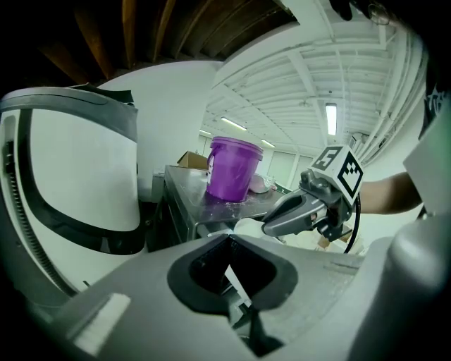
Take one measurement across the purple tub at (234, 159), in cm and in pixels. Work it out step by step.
Physical span ~ 13.2 cm
Edge pixels: (208, 163), (252, 175)
Span in the image = sqrt((252 - 208)**2 + (175 - 163)**2) = 46 px
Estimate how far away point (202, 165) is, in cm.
118.8
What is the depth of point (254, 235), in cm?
16.2
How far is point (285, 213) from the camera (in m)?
0.156
